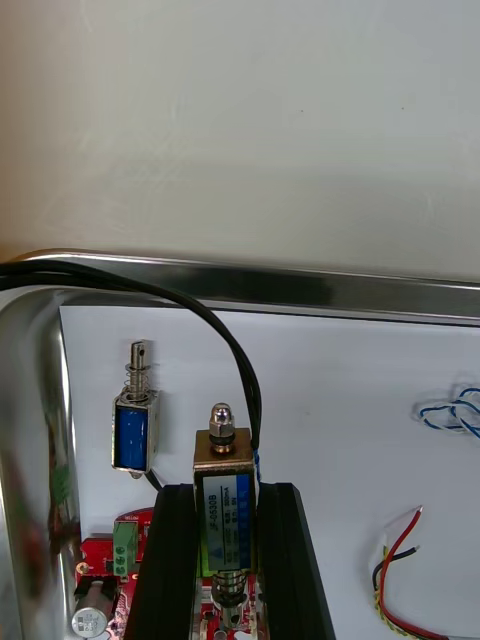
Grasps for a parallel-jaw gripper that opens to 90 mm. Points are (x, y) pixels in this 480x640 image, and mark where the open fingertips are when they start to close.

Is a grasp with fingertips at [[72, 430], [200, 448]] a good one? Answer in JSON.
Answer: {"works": true}

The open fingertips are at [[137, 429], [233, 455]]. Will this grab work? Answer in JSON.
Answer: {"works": false, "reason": "finger_hits_object"}

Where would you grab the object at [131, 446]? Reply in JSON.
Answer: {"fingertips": [[89, 403], [186, 409]]}

